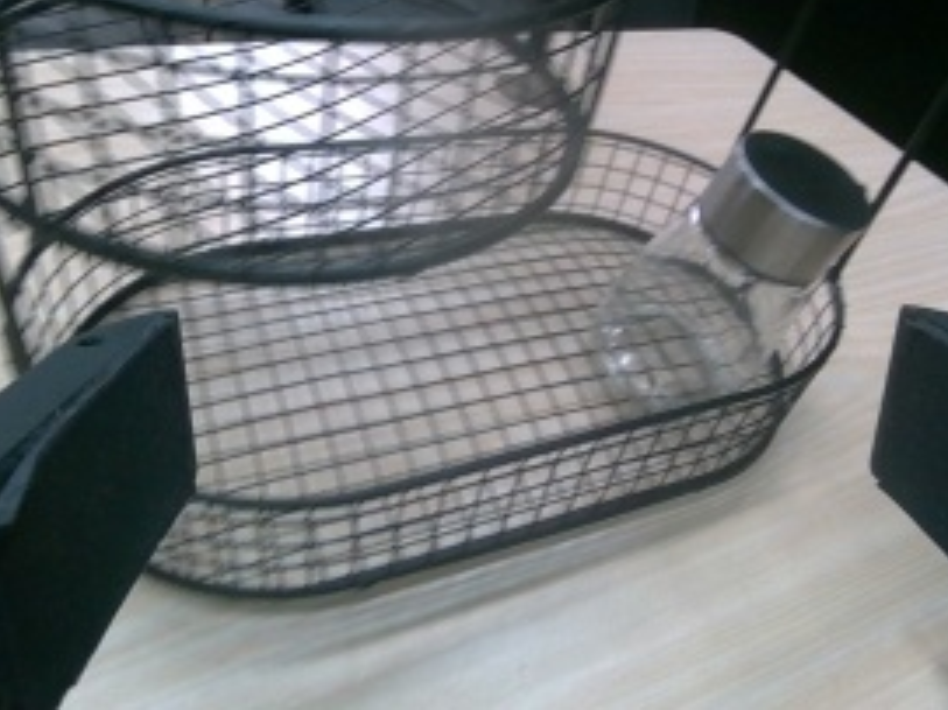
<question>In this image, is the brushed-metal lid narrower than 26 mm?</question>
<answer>no</answer>
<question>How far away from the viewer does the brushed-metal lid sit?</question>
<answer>roughly 239 mm</answer>
